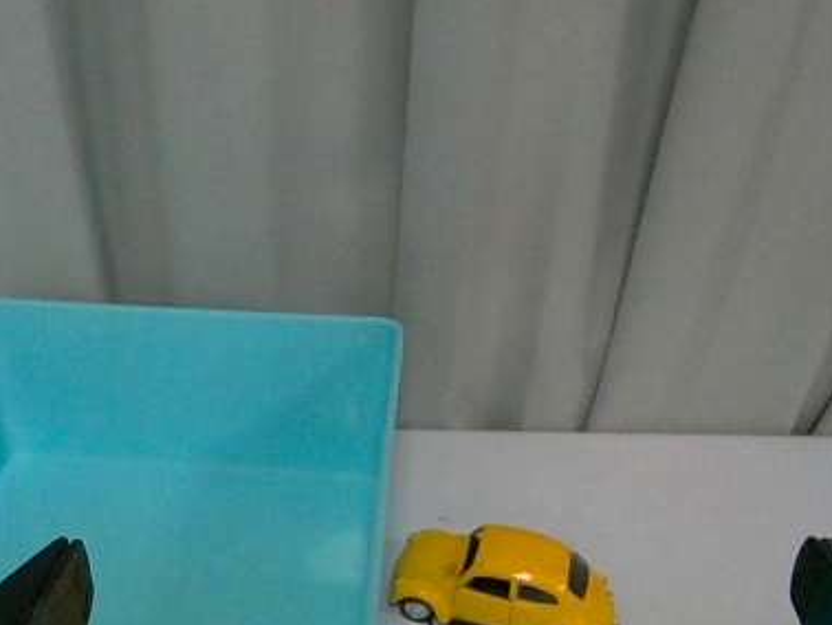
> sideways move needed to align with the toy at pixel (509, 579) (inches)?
Probably 2.5 inches to the right.
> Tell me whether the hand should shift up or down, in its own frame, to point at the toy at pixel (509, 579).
Move down.
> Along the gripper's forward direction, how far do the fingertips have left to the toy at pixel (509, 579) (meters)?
Something like 0.215 meters.
